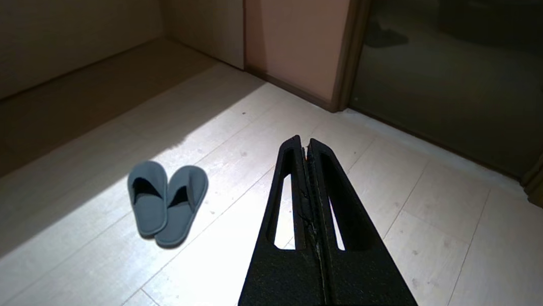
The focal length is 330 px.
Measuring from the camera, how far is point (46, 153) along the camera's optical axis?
3.471ft

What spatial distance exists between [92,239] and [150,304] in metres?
0.250

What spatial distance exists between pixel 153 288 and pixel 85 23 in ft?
3.683

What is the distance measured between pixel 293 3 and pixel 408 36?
40.2 cm

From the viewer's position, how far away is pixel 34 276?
77.5cm

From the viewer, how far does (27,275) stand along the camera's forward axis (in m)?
0.776

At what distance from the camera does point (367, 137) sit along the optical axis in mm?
1178

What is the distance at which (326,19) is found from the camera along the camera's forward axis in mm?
1098

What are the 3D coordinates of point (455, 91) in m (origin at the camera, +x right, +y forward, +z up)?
(0.577, 1.019, 0.193)

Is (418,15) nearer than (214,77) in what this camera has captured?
Yes

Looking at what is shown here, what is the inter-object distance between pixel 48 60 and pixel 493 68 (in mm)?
1550

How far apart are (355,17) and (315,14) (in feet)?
0.473

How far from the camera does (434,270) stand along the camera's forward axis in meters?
0.814

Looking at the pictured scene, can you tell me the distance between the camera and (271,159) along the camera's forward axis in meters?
1.095

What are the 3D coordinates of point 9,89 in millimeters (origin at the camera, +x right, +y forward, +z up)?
(-971, 1241, 235)

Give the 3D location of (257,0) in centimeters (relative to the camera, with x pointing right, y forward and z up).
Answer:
(-5.1, 122.5, 55.9)

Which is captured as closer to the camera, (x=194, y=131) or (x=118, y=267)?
(x=118, y=267)

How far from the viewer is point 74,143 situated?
1098 millimetres

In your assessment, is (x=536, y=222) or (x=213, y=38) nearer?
(x=536, y=222)

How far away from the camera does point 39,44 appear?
125.3cm

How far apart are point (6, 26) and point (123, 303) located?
1.046 meters
